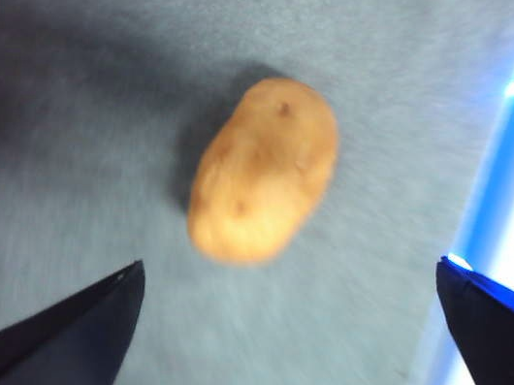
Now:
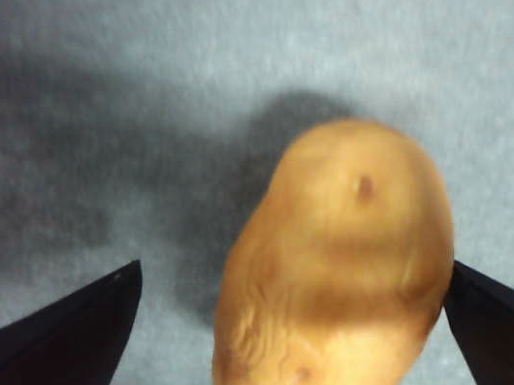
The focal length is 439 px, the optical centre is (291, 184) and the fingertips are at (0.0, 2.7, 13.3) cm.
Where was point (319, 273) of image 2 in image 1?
[253, 150]
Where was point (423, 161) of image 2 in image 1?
[320, 101]
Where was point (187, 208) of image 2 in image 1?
[180, 129]
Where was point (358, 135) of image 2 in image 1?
[286, 82]
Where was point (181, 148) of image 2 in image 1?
[181, 90]
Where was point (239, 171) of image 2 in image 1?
[216, 108]
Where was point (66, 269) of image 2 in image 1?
[97, 158]
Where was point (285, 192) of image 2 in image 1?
[242, 108]
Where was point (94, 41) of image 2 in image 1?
[137, 18]
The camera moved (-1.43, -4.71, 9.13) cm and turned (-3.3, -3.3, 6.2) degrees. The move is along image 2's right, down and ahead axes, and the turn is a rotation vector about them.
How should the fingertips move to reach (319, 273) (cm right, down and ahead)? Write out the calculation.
Same point in image 1: (253, 150)
Lens distortion: small
Without the rotation = (253, 150) rotated by (3.3, 3.3, -6.2) degrees = (273, 128)
Shift in y = 128 - 273 = -145 px
Pixels from centre = 128 - 184 = -56 px
Depth = (focal length * move down - pixels from centre * move ahead) / shift = (439 * (-4.71) - (-56) * 9.13) / (-145) = (-2067.69 - (-511.28)) / (-145) = -1556.41 / (-145) = 10.7 cm
Right of the camera = (x - centre x) * depth / focal length = (319 - 291) * 10.7 / 439 = 0.7 cm
Down from the camera = (y - centre y) * depth / focal length = (273 - 184) * 10.7 / 439 = 2.2 cm
Offset = (right, down, depth) - fingertips = (0.7, 2.2, 10.7) - (0.0, 2.7, 13.3) = (0.7, -0.5, -2.6) cm
Would the fingertips close on that exact spot? maybe
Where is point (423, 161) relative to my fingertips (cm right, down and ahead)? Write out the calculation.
Same point in image 1: (320, 101)
Lens distortion: small
Without the rotation = (320, 101) rotated by (3.3, 3.3, -6.2) degrees = (335, 70)
Shift in y = 70 - 161 = -91 px
Pixels from centre = 70 - 184 = -114 px
Depth = (focal length * move down - pixels from centre * move ahead) / shift = (439 * (-4.71) - (-114) * 9.13) / (-91) = (-2067.69 - (-1040.82)) / (-91) = -1026.87 / (-91) = 11.3 cm
Right of the camera = (x - centre x) * depth / focal length = (423 - 291) * 11.3 / 439 = 3.4 cm
Down from the camera = (y - centre y) * depth / focal length = (161 - 184) * 11.3 / 439 = -0.6 cm
Offset = (right, down, depth) - fingertips = (3.4, -0.6, 11.3) - (0.0, 2.7, 13.3) = (3.4, -3.3, -2.0) cm
Would the fingertips close on that exact spot? no
